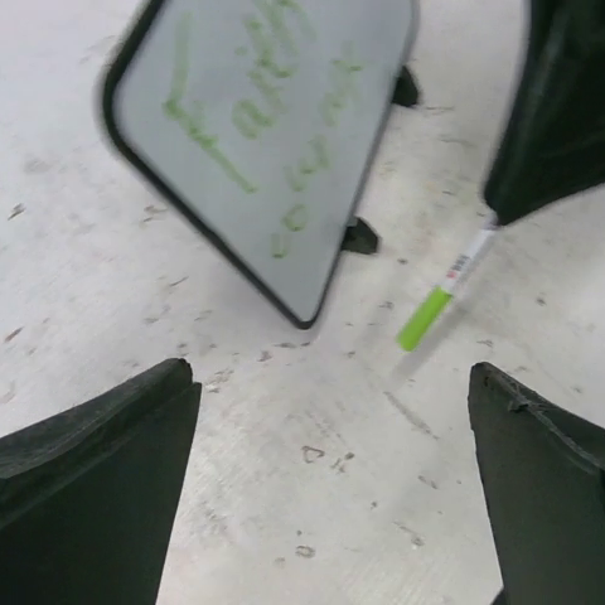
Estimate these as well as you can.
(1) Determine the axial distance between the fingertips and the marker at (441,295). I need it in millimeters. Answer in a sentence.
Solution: Along the gripper's pointing direction, the marker at (441,295) lies ahead of the fingertips by 120 mm.
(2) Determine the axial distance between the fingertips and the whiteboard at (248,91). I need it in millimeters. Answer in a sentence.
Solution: Along the gripper's pointing direction, the whiteboard at (248,91) lies ahead of the fingertips by 162 mm.
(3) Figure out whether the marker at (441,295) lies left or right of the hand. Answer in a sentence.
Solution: To bring the tool in line with the marker at (441,295), nudge it right.
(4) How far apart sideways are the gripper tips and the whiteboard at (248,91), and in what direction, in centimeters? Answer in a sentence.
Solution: Measured sideways from the fingers, the position of the whiteboard at (248,91) is 4.4 cm to the left.
